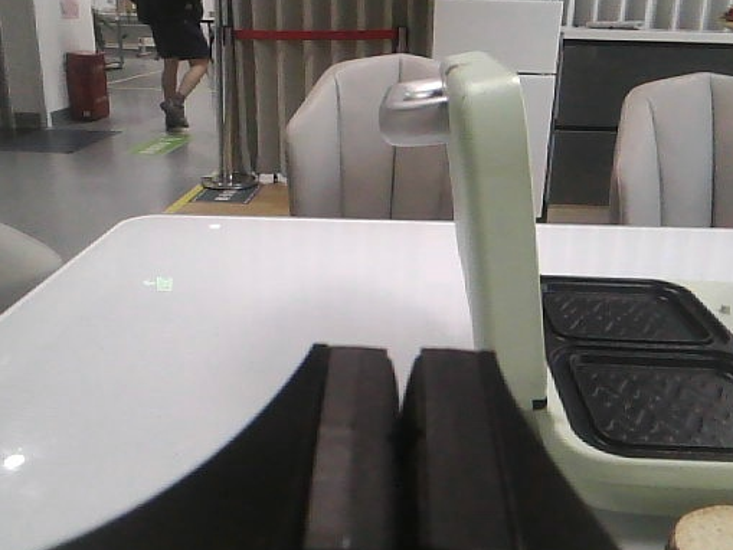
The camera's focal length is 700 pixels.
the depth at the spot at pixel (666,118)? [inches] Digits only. 52.2
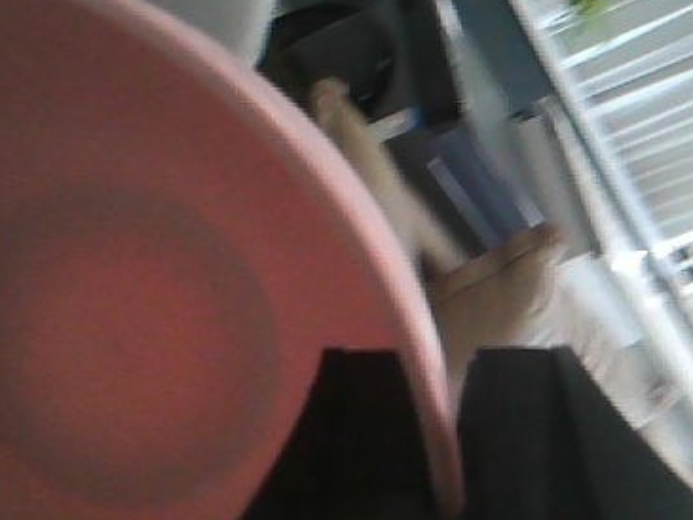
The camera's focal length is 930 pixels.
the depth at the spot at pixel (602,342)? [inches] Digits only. 75.7
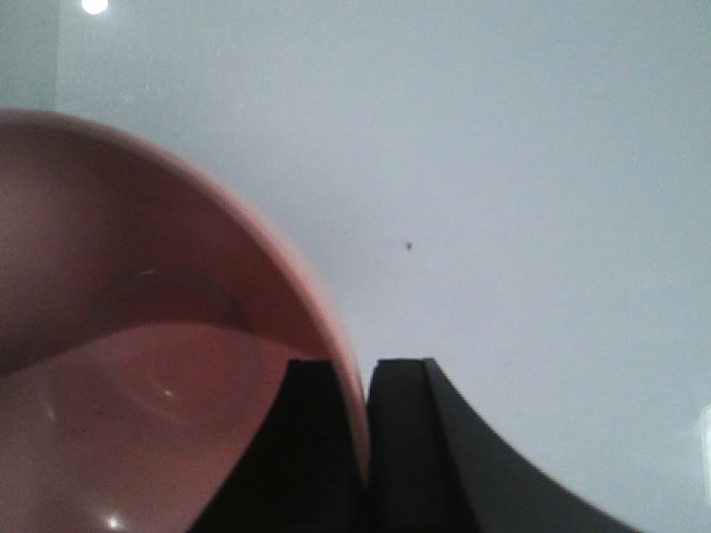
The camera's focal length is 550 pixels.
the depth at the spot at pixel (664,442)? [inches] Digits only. 11.2
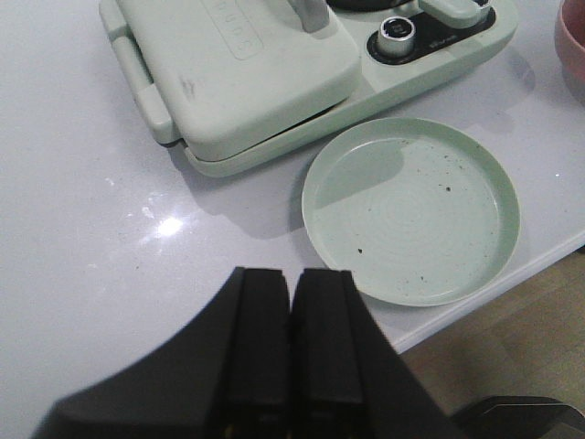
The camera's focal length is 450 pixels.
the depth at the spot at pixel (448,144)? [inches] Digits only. 16.9
